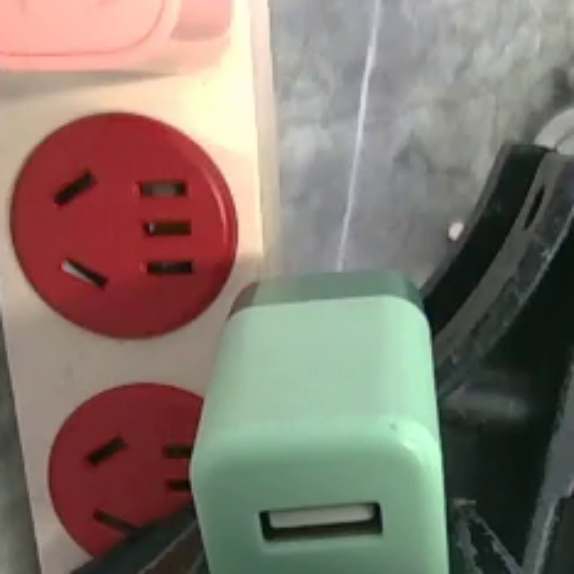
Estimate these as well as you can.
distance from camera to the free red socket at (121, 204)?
5.9in
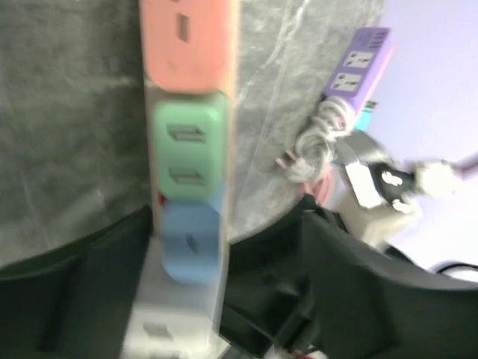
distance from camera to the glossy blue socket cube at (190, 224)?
5.0in
